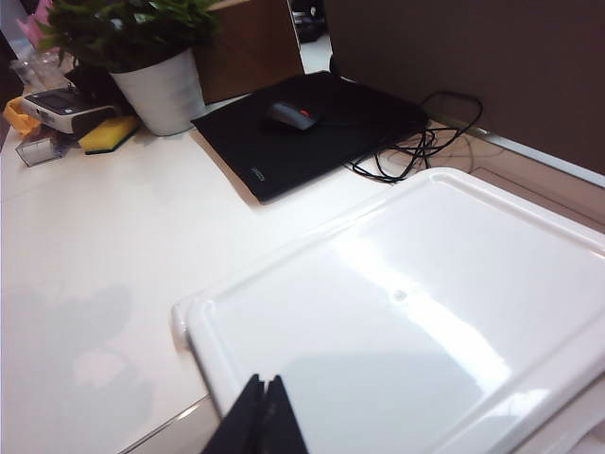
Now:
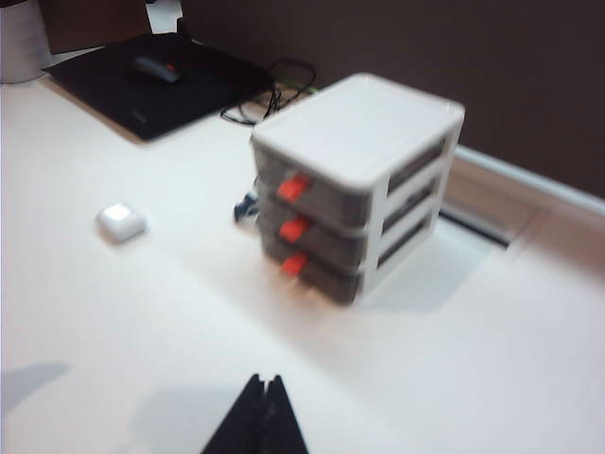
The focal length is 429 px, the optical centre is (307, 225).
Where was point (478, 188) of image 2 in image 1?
out of view
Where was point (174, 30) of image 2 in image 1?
[326, 68]
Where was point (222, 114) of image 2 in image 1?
[355, 166]
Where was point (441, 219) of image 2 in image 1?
out of view
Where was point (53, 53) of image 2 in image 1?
[206, 103]
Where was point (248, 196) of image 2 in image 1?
hidden
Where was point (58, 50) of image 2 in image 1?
[211, 100]
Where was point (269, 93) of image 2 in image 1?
[419, 135]
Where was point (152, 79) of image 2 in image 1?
[285, 128]
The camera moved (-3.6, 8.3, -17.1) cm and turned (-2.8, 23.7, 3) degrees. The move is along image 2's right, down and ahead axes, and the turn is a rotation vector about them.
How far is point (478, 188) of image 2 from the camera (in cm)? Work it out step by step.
In image 1: out of view, so can't triangulate
Depth by eye ≈ 56.8 cm
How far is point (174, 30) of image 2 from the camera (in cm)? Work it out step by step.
In image 1: (326, 68)
Lens distortion: small
With the camera's turn undone = (326, 68) rotated by (2.8, -23.7, -3) degrees = (129, 35)
Shift in x = 129 - 174 = -45 px
Pixels from centre = 129 - 307 = -178 px
Depth = (focal length * move right - pixels from centre * move ahead) / shift = (429 * (-3.6) - (-178) * (-17.1)) / (-45) = (-1544.4 - 3043.8) / (-45) = -4588.2 / (-45) = 102.0 cm
